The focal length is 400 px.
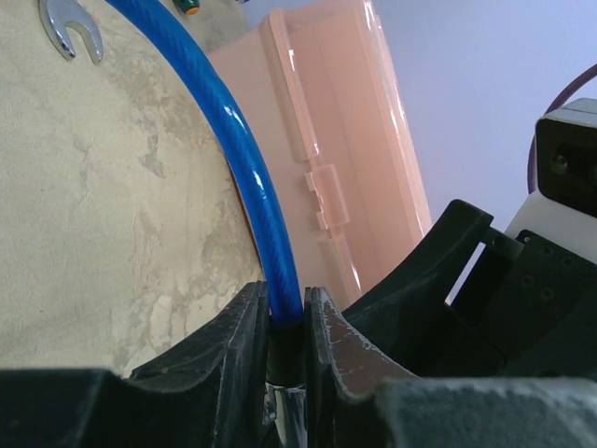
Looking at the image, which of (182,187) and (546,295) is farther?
(182,187)

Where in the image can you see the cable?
(233, 140)

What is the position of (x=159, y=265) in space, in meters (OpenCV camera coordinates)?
(-0.117, 0.035, 0.339)

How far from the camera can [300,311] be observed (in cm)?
15.0

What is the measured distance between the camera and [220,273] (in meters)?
0.426

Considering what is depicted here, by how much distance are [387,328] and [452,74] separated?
0.591m

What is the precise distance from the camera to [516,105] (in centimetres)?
62.3

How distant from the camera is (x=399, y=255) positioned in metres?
0.461

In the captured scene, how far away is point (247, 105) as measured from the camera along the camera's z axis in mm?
461

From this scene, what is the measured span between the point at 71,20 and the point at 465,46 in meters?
0.569

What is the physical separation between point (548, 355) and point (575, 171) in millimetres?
79

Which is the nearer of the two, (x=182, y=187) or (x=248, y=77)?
(x=182, y=187)

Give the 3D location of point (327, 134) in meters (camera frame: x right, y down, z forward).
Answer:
(0.033, -0.098, 0.444)

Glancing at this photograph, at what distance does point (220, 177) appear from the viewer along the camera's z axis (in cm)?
47.5

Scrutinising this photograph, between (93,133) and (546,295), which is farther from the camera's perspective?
(93,133)

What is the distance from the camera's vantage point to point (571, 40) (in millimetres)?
591

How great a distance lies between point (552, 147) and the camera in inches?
6.57

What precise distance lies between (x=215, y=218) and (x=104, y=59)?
18.4 centimetres
